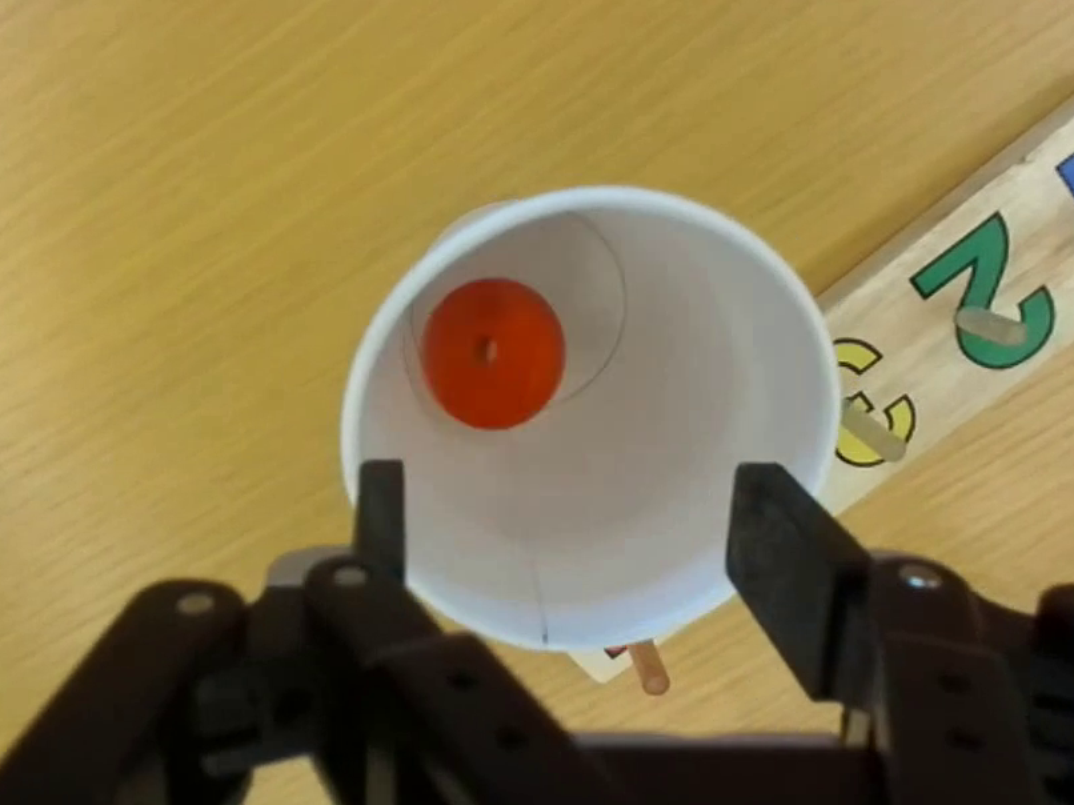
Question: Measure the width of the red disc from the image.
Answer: 3.7 cm.

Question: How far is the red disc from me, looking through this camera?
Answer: 24.9 cm.

